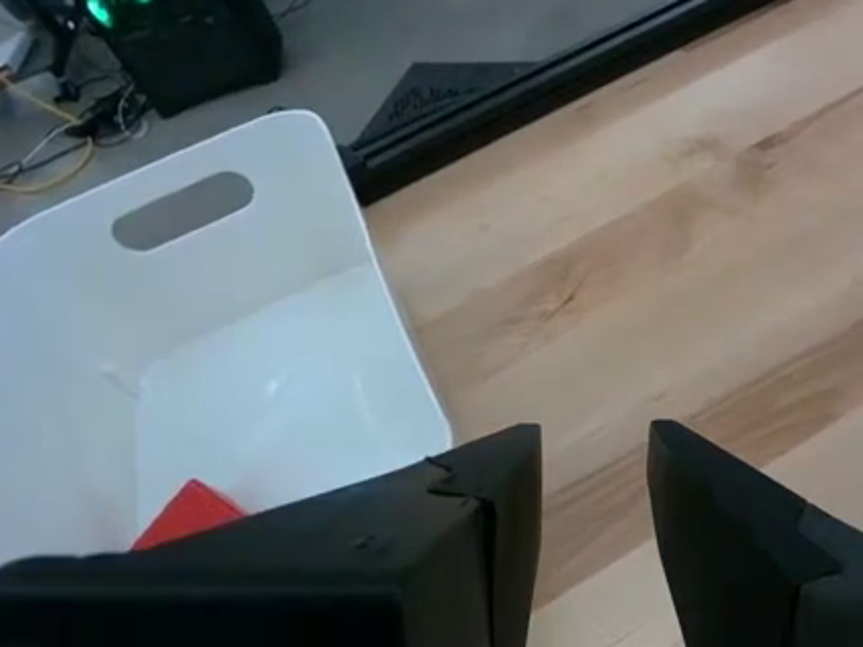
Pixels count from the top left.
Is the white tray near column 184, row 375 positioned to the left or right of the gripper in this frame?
left
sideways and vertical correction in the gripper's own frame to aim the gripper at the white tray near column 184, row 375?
left 167 millimeters, then down 60 millimeters
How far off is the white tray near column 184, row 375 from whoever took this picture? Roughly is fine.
292 millimeters
